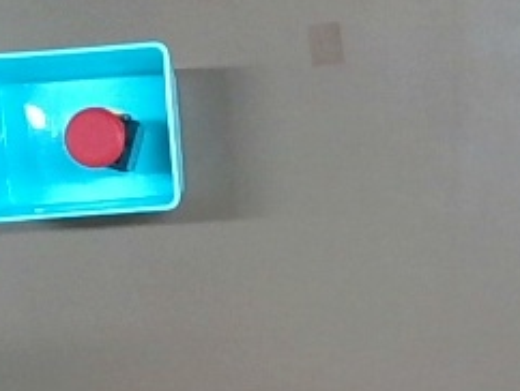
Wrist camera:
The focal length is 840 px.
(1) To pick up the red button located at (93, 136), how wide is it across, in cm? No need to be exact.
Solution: Around 4 cm across.
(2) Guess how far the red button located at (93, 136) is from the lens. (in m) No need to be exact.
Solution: Estimated at 0.53 m.
